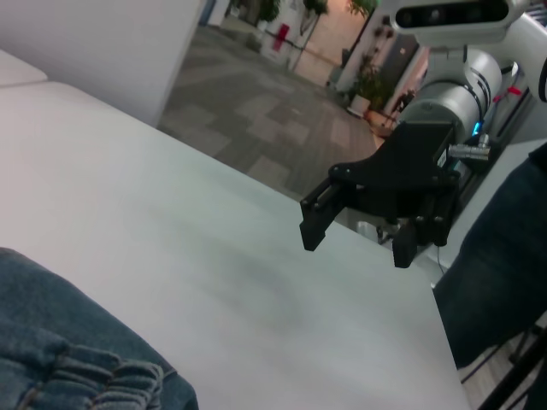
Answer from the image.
Input: Give me the depth of point (221, 266). No need to be exact. Reply in plain English.
Output: Point (221, 266) is at a depth of 48 centimeters.
Input: depth check: point (215, 115) vs point (82, 331), which is farther
Reply in plain English.
Output: Between point (215, 115) and point (82, 331), the one lying at greater depth is point (215, 115).
Input: Quick one: depth of the shorts at pixel (68, 350)? No need to be exact. Reply in plain English.
Output: The range from the camera to the shorts at pixel (68, 350) is 28 centimeters.
Input: Range to point (202, 359)? No need to be exact. Reply in plain English.
Output: By my estimate, point (202, 359) is 36 centimeters from the camera.
Input: Point (256, 107) and point (62, 114): which is further from the camera? Reply in plain English.
Output: Ranking point (256, 107) and point (62, 114) by depth, the farther comes out as point (256, 107).
Input: Find the distance between point (274, 164) and the camera. No need to be exact. Reply in plain English.
Output: The photo places point (274, 164) at a depth of 288 centimeters.
Input: How far is the shorts at pixel (68, 350) located from point (221, 266)? No need to be exact. Reply in plain English.
Output: The vector from the shorts at pixel (68, 350) to point (221, 266) has a length of 21 centimeters.
